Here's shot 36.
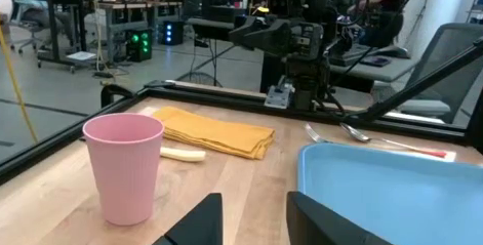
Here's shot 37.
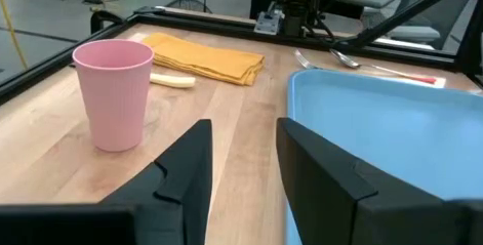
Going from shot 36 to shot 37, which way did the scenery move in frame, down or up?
up
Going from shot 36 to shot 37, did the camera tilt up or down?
down
